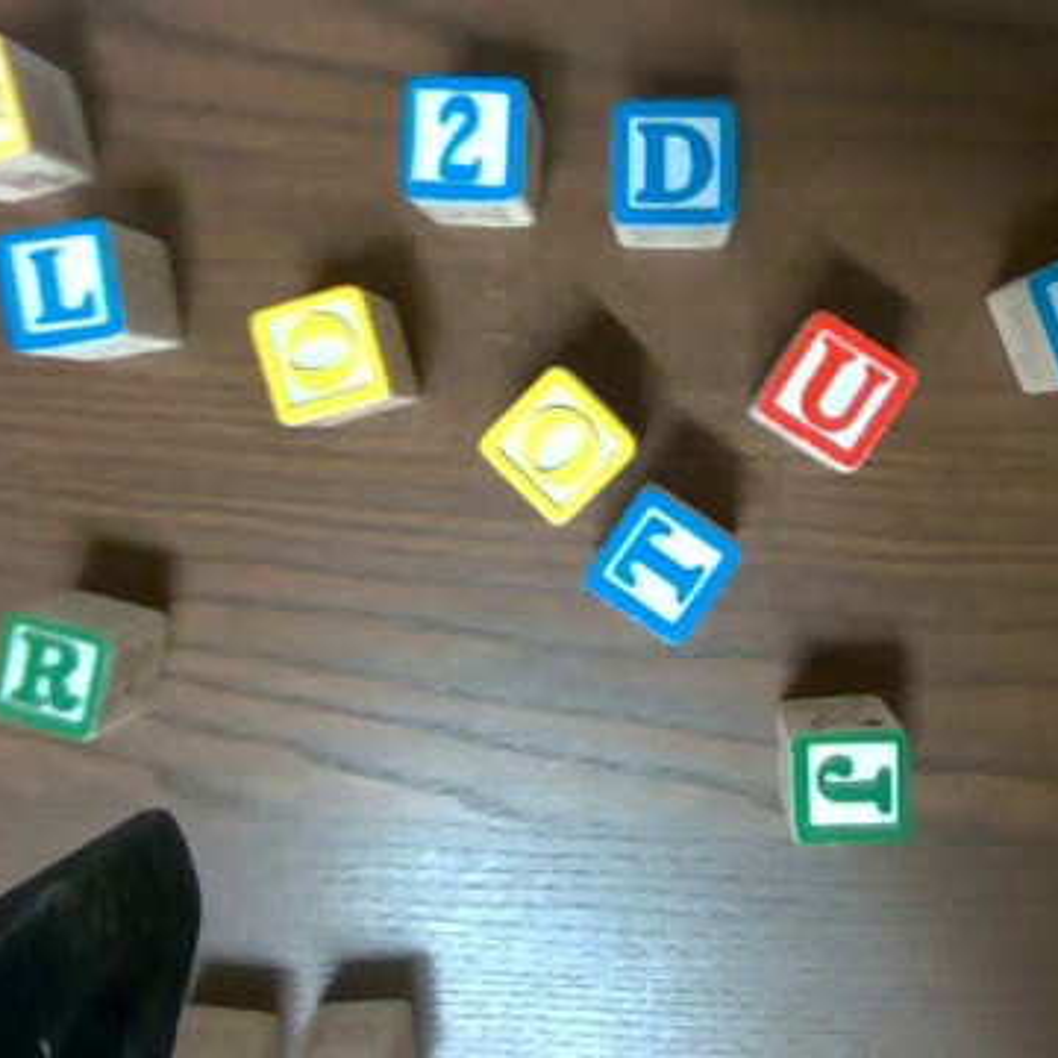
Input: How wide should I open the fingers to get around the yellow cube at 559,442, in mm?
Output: 31mm
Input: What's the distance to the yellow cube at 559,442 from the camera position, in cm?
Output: 23.9cm
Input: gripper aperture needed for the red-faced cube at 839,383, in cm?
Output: 3.1cm
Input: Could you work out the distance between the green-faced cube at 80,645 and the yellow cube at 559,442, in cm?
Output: 13.8cm
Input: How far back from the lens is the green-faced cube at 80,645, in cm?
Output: 24.9cm
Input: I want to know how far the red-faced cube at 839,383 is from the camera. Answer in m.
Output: 0.236m
